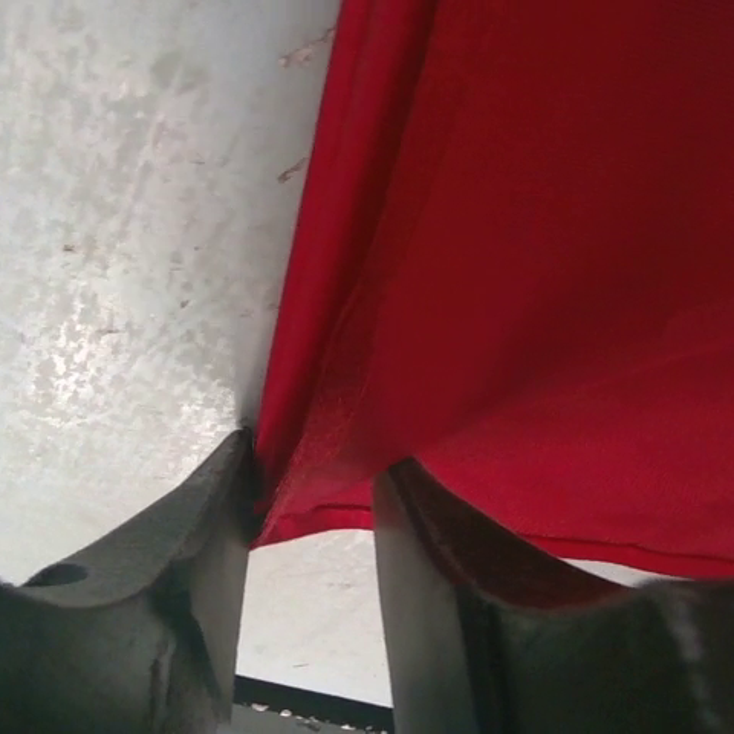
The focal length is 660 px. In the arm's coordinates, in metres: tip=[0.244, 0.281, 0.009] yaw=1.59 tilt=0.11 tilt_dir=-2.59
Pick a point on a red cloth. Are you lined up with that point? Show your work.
Red cloth: pixel (623, 305)
Where the gripper would land: (313, 442)
Offset right in the image ~ 0.052 m
Offset up in the image ~ 0.047 m
Image right, in the arm's axes = (cos(yaw), sin(yaw)) = (cos(1.59), sin(1.59)) = (-0.019, 1.000)
Image up, in the arm's axes = (-sin(yaw), cos(yaw)) = (-1.000, -0.019)
Move = offset right * image right + offset up * image up = 0.052 * (-0.019, 1.000) + 0.047 * (-1.000, -0.019) = (-0.048, 0.051) m
New position = tip + move = (0.244, 0.281) + (-0.048, 0.051) = (0.196, 0.332) m
Distance to move = sqrt((-0.048)**2 + 0.051**2) = 0.070 m
Lined up (within 0.02 m)? 0.070 >= 0.02, so no
